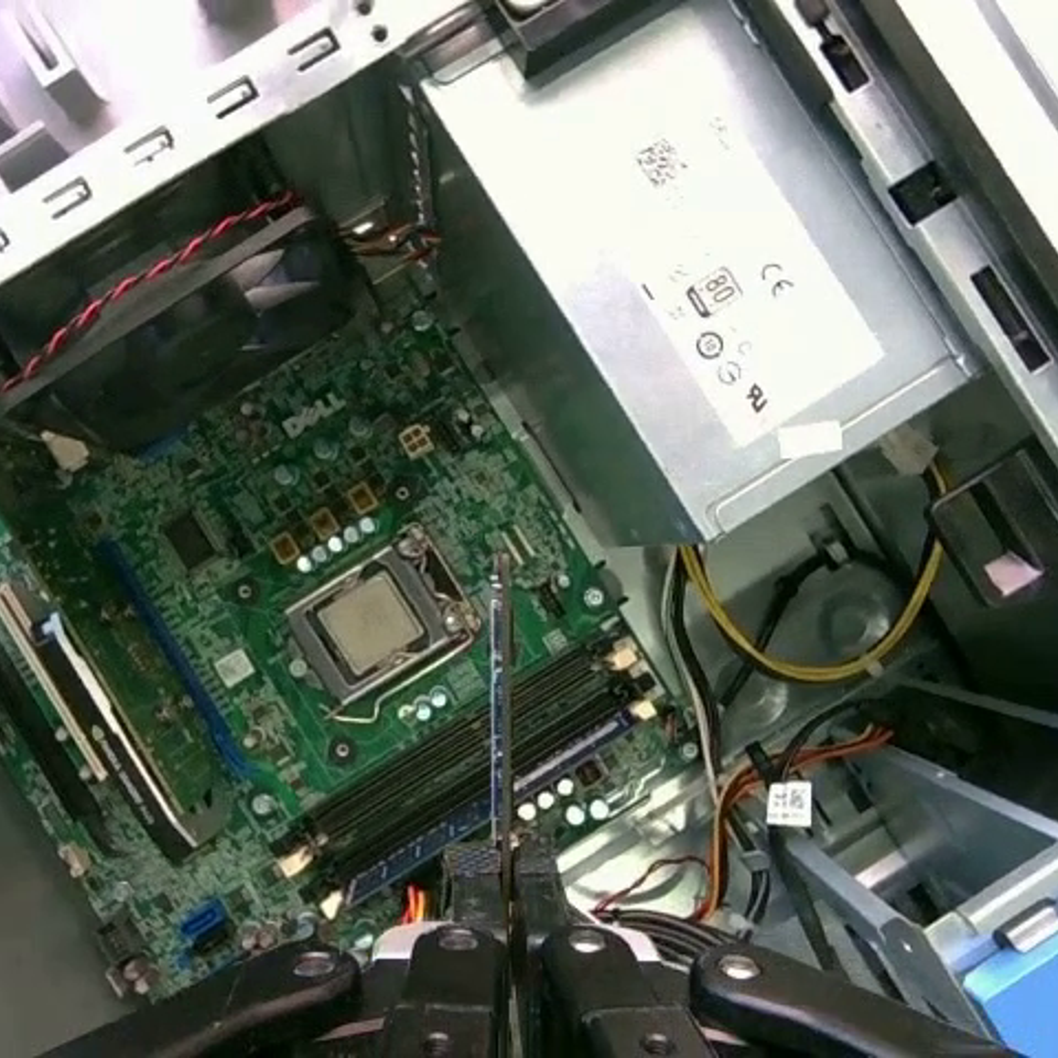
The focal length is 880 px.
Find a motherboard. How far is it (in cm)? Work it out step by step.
Location: (212, 638)
Endpoints: (7, 765), (548, 492)
Apparent span = sqrt((548 - 7)^2 + (765 - 492)^2) = 606 px
Physical span ≈ 24.4 cm
Depth = focal length * physical span / apparent span = 880 * 24.4 / 606 = 35.4 cm
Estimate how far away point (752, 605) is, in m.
0.361
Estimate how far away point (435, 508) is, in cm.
35.2
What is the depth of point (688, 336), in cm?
21.2
